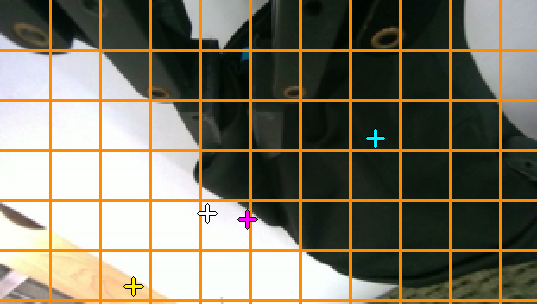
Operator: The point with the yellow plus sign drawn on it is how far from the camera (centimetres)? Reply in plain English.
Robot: The distance from the camera to the point with the yellow plus sign drawn on it comes out to 28.9 centimeters.
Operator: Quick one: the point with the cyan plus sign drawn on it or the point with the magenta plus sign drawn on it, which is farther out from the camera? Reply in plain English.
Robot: In this photo, of the point with the magenta plus sign drawn on it and the point with the cyan plus sign drawn on it, the more distant one is the point with the magenta plus sign drawn on it.
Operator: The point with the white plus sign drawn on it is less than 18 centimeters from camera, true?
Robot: No.
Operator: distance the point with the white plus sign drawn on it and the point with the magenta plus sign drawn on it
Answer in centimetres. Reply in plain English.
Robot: In the real scene, the point with the white plus sign drawn on it and the point with the magenta plus sign drawn on it are separated by 3.5 centimeters, point to point.
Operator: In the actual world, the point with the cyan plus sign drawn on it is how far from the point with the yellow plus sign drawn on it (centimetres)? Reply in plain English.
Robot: From the point with the cyan plus sign drawn on it to the point with the yellow plus sign drawn on it it is 29.1 centimeters.
